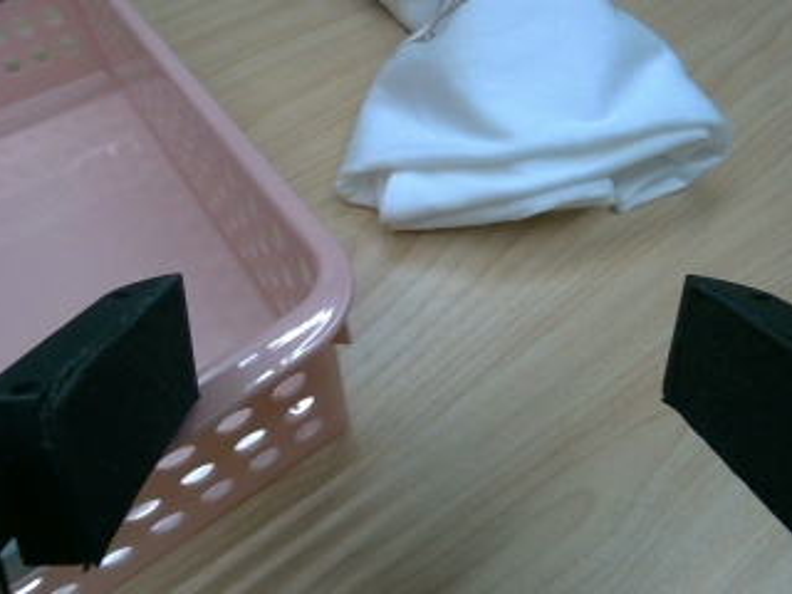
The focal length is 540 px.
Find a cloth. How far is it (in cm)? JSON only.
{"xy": [538, 112], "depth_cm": 19.8}
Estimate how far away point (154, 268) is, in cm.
22.4
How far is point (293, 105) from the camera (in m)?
0.285
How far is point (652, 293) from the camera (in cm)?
20.2
